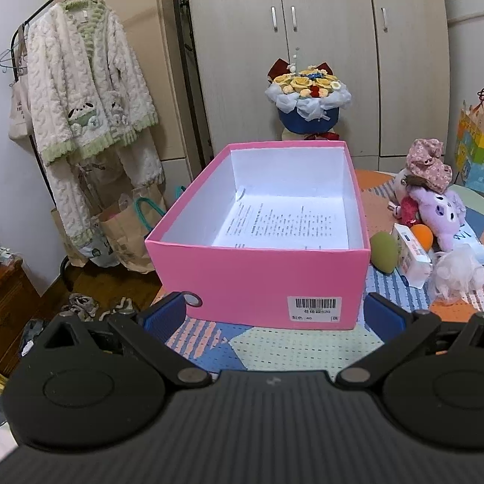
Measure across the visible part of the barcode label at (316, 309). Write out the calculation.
Actual size ≈ 5.0 cm
Endpoints: (288, 309), (341, 310)
Apparent size = √((341 − 288)² + (310 − 309)²) = 53 px
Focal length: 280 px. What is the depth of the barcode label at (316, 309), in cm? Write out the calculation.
Depth = focal length × actual size / apparent size = 280 × 5.0 / 53 = 26.4 cm
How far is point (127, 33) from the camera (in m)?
0.880
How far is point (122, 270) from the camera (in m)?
1.379
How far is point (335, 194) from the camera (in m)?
0.481
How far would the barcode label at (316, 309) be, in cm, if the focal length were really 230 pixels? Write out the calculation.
Depth = focal length × actual size / apparent size = 230 × 5.0 / 53 = 21.7 cm
